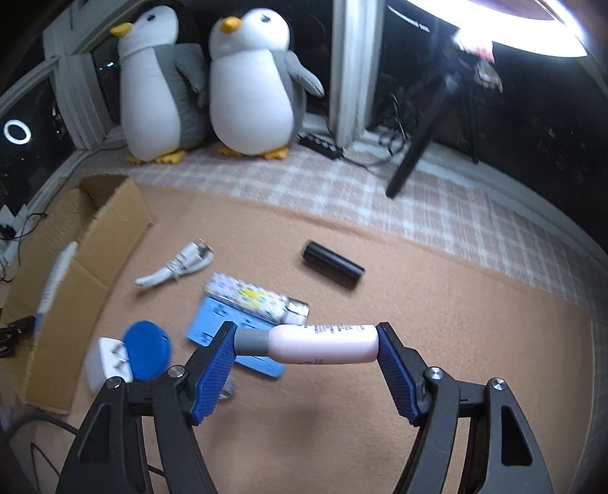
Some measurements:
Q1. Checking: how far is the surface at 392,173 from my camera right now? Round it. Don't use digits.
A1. twenty-seven centimetres

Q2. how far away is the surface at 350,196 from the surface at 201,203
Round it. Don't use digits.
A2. seventeen centimetres

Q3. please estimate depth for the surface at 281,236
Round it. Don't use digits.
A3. twenty-one centimetres

